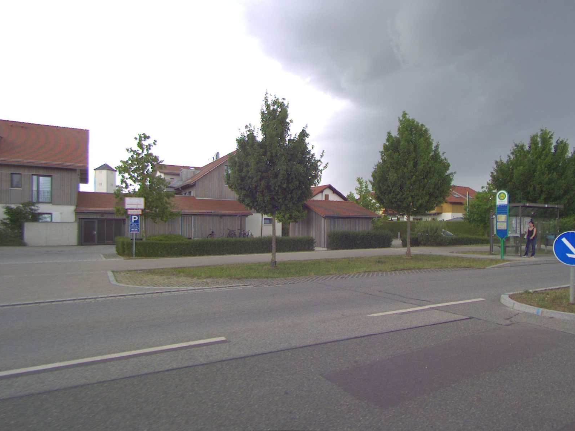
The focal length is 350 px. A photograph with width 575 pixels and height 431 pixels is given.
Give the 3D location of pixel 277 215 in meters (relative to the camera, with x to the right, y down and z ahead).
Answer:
(-0.67, 0.00, 24.71)

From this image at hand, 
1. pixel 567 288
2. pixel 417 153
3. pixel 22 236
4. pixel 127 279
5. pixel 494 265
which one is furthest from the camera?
pixel 22 236

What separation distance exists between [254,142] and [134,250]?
331 inches

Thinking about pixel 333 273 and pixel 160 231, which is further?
pixel 160 231

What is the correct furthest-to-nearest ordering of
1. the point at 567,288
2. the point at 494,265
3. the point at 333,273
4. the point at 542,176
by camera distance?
the point at 542,176
the point at 494,265
the point at 333,273
the point at 567,288

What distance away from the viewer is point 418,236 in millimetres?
25296

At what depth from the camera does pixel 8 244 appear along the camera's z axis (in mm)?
23244

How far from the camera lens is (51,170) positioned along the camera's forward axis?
28.2 metres

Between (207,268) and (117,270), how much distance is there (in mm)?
2829

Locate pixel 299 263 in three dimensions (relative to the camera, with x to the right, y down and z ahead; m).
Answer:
(0.47, 1.88, 14.38)

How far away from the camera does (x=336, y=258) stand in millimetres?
16227

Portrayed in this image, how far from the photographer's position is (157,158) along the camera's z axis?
1884cm

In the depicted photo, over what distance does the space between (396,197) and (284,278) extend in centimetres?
909

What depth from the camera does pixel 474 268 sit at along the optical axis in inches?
471

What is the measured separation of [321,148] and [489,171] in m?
14.8

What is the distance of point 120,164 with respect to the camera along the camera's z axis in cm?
1701

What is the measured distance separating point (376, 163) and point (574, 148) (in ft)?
43.7

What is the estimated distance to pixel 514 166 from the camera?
21515mm

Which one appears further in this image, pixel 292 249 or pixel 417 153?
pixel 292 249

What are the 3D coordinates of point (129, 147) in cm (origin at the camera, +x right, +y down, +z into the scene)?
(-791, -325, 1772)

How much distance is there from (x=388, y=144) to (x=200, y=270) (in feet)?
35.1

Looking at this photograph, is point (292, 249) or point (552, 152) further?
point (552, 152)

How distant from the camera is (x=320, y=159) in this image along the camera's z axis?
13.5 metres
